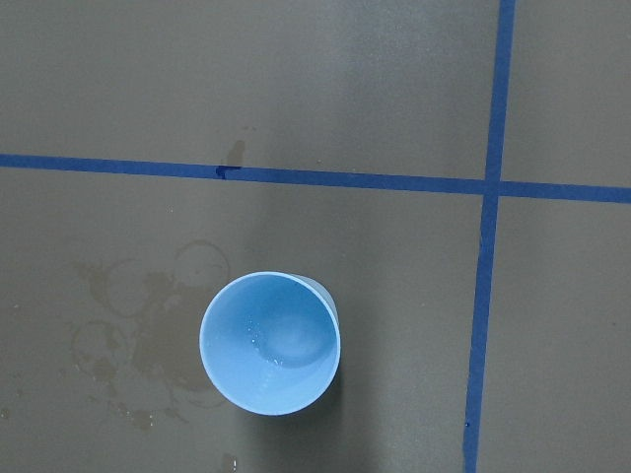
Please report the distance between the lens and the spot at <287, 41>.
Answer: Depth: 325 millimetres.
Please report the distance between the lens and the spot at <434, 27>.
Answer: Depth: 311 millimetres.
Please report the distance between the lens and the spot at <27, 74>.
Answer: Depth: 355 millimetres.
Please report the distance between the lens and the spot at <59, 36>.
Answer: Depth: 351 millimetres.
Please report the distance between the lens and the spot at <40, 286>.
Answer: Depth: 355 millimetres.
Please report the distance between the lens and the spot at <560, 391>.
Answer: Depth: 302 millimetres.
